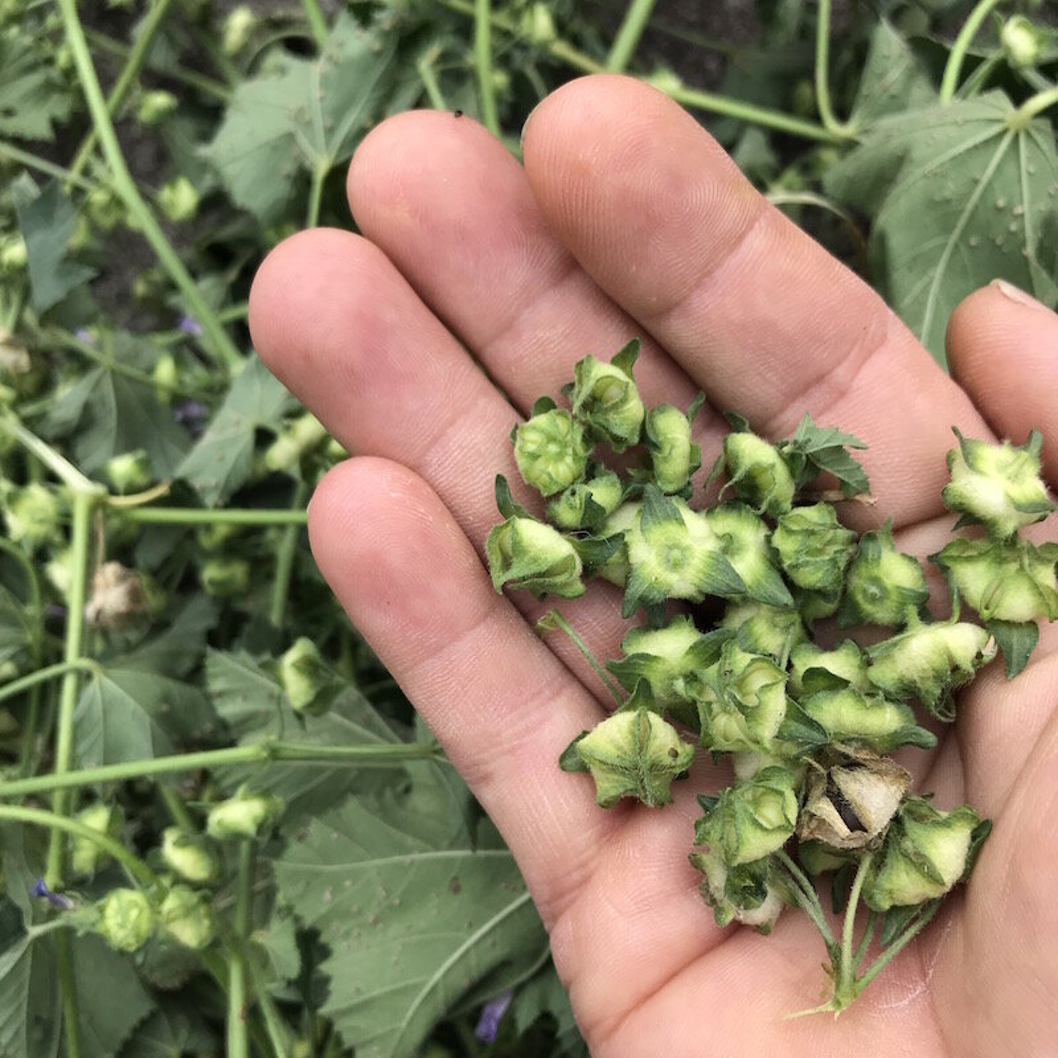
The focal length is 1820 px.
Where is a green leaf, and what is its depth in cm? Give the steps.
Pixel: (300, 117)
Opposite edges: (226, 188), (396, 35)
Size in the image = √((396 − 226)² + (188 − 35)²) = 229 px
Physical size ≈ 4.2 cm
Distance from the camera = focal length × physical size / size in the image = 1820 × 4.2 / 229 = 33.4 cm
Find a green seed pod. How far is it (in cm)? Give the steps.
Pixel: (865, 720)
Opposite edges: (800, 702), (935, 739)
Size in the image = √((935 − 800)² + (739 − 702)²) = 140 px
Physical size ≈ 2.0 cm
Distance from the camera = focal length × physical size / size in the image = 1820 × 2.0 / 140 = 26.0 cm
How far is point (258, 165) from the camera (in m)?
0.34
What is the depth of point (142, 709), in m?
0.31
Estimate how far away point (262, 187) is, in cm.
34.2
